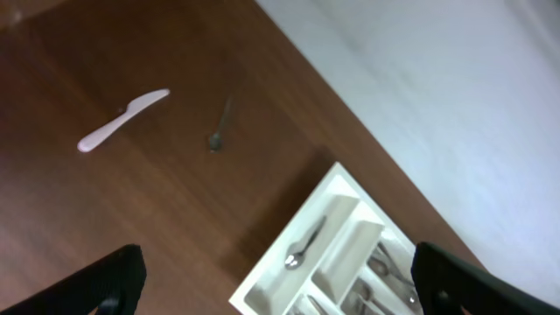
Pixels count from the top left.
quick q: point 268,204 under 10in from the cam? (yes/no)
No.

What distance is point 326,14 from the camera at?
It's roughly 22.1in from the lens.

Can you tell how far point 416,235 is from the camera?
The camera is 27.8in from point 416,235.

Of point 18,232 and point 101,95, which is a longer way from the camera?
Farther: point 101,95

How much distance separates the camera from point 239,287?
18.0in.

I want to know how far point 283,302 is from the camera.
About 19.4in.

